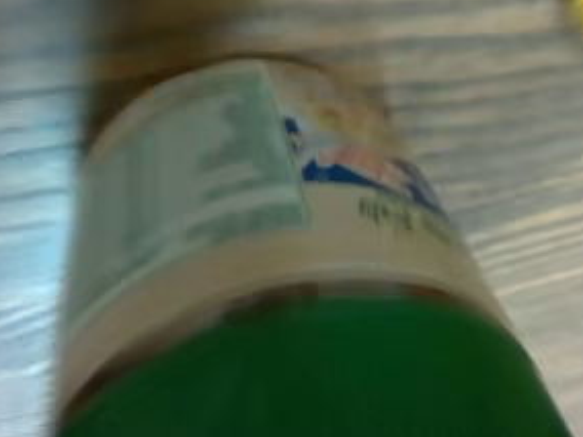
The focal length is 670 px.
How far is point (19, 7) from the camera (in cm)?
11.0
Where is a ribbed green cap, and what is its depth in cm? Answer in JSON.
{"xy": [339, 403], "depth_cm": 6.2}
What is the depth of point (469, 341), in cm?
7.4
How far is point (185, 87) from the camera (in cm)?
11.4
